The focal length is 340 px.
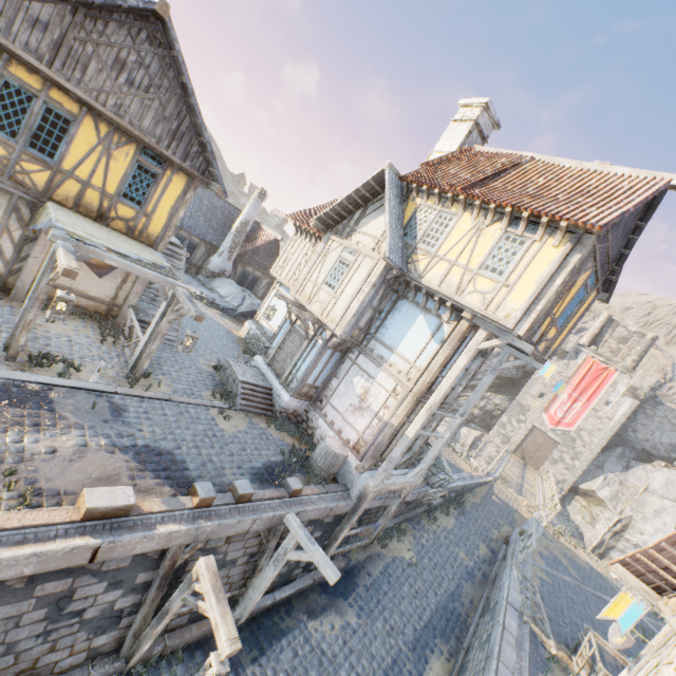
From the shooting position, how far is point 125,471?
271 inches

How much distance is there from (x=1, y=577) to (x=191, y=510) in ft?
9.13

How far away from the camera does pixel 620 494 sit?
33.4m

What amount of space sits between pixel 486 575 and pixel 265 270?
23.1 meters

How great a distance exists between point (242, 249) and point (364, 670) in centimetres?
2316

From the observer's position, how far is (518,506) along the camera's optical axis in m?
21.6

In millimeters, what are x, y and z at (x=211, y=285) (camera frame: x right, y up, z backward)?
(-8612, 3567, -23062)

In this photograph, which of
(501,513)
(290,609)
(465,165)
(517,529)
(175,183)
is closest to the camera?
(290,609)

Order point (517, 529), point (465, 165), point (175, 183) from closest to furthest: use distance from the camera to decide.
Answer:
point (175, 183), point (465, 165), point (517, 529)

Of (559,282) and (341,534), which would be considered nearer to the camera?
(559,282)

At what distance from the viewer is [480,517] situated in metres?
18.6

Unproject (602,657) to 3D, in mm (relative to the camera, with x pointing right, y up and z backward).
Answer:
(8672, -10472, -11078)

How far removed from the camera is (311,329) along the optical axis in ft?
43.3

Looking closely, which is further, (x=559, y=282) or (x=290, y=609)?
(x=290, y=609)

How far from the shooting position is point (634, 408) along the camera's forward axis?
34125 millimetres

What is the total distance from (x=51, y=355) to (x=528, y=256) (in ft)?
41.5

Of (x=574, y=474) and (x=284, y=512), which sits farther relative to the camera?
(x=574, y=474)

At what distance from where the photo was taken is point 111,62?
8.72 metres

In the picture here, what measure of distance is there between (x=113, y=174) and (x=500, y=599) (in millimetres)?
17926

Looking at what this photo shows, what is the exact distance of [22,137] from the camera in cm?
860

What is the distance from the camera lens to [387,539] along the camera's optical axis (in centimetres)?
1398

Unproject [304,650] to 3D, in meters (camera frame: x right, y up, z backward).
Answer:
(-0.89, -8.38, -9.07)

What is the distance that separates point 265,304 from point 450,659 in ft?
54.4
